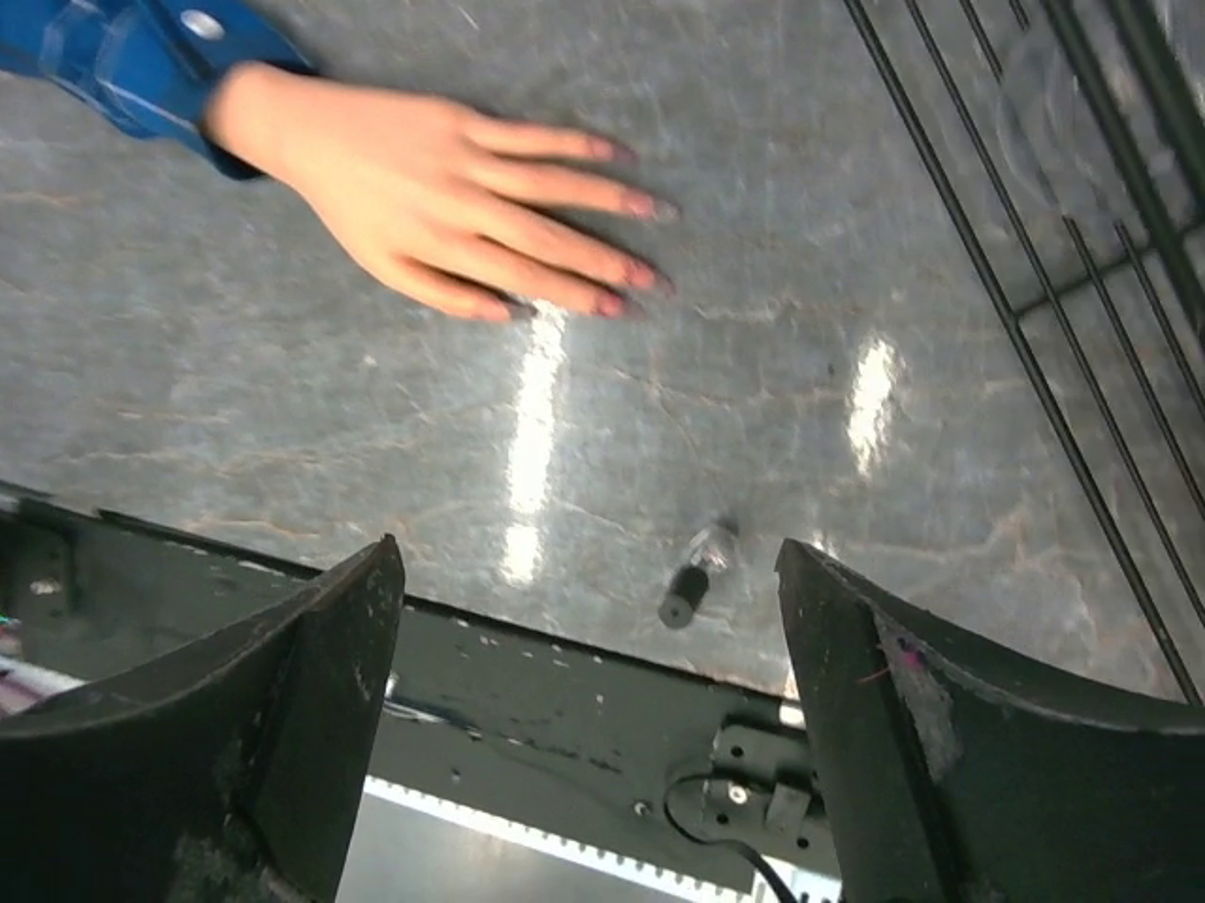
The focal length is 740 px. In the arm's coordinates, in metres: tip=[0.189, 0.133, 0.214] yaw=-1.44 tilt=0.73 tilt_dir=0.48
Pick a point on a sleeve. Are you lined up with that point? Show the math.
Sleeve: at (144, 61)
Spot straight below the gripper: (718, 418)
Gap right in the image ≈ -0.247 m
Gap up in the image ≈ 0.157 m
Image right, in the arm's axes = (cos(yaw), sin(yaw)) = (cos(-1.44), sin(-1.44)) = (0.130, -0.991)
Image up, in the arm's axes = (-sin(yaw), cos(yaw)) = (0.991, 0.130)
Move = gap right × image right + gap up × image up = -0.247 × (0.130, -0.991) + 0.157 × (0.991, 0.130) = (0.123, 0.265) m
Goal = tip + move = (0.189, 0.133) + (0.123, 0.265) = (0.312, 0.398) m
Length of the move = √(0.123² + 0.265²) = 0.292 m
Lined up (within 0.02 m)? 0.292 ≥ 0.02, so no
